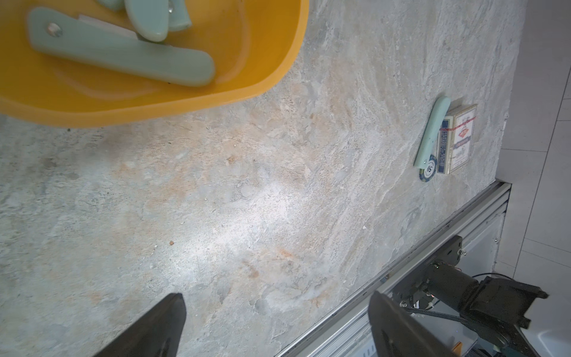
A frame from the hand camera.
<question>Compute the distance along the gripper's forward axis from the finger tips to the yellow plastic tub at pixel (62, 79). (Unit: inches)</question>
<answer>About 2.8in along the axis.</answer>
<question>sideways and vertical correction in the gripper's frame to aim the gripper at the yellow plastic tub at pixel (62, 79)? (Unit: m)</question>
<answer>Move the gripper 0.129m to the left and 0.088m up.</answer>
